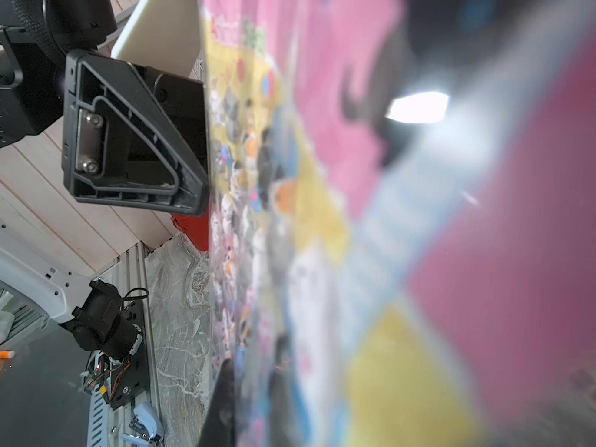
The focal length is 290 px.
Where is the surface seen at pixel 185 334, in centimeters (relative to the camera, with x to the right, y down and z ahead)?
(-20.9, 18.9, 51.1)

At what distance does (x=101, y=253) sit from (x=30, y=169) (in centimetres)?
26.6

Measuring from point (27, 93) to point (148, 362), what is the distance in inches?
18.26

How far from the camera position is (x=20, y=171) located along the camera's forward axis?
21.51 inches

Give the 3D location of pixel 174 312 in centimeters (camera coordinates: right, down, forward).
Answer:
(-25.0, 16.7, 55.4)

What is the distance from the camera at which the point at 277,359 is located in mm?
71

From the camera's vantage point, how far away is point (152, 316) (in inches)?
22.34

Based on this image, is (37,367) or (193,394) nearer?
(193,394)

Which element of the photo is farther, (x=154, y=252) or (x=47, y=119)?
(x=154, y=252)

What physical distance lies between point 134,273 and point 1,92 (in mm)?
593

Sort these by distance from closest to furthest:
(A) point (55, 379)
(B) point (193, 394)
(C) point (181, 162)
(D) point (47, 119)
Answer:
1. (C) point (181, 162)
2. (D) point (47, 119)
3. (B) point (193, 394)
4. (A) point (55, 379)

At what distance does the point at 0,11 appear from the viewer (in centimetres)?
13.5

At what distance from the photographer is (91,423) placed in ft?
1.468

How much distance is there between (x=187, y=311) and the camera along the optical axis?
54.6 cm

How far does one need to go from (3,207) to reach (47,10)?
70.4 cm

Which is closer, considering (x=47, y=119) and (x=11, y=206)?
(x=47, y=119)

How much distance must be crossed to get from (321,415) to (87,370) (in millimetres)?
658

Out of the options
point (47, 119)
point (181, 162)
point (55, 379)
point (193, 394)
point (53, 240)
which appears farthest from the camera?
point (53, 240)

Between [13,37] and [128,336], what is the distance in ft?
1.555

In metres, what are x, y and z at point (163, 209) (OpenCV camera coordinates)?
(-0.063, -0.006, 0.126)

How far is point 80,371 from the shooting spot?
526 mm

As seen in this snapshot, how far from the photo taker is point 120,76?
11.6 centimetres

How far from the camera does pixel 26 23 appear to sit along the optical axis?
0.454 ft
